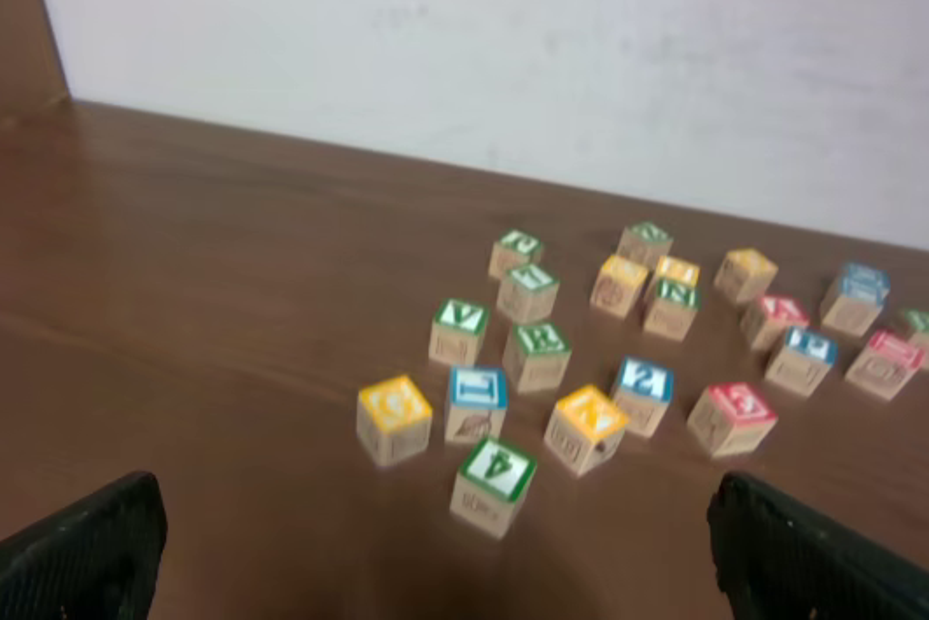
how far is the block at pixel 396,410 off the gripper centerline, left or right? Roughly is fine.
2cm to the left
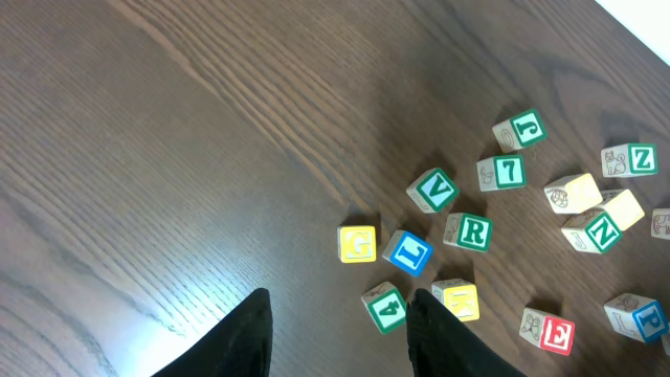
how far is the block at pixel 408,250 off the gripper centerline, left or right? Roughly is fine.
6cm to the right
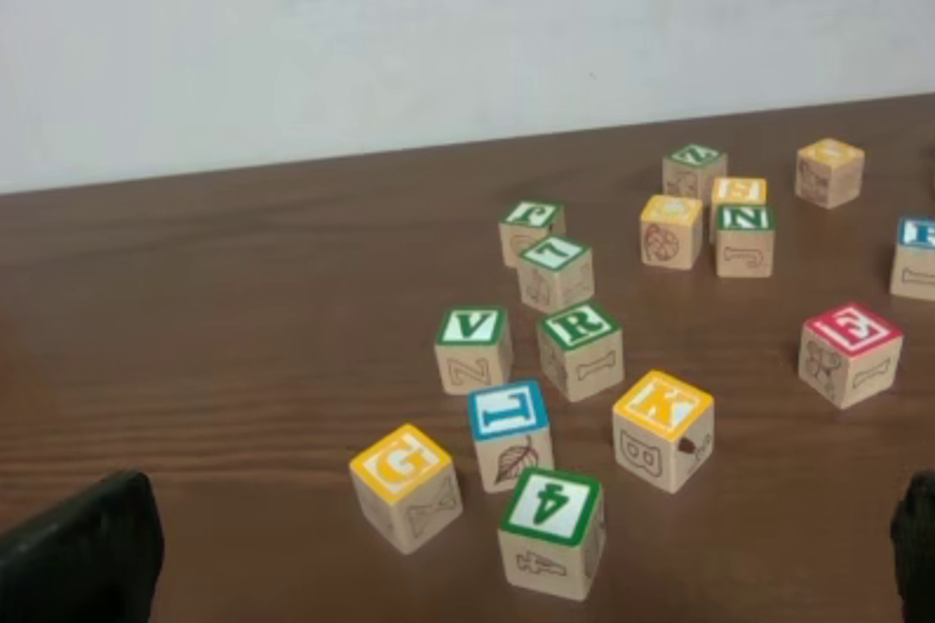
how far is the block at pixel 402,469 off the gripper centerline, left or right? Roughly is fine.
4cm to the left
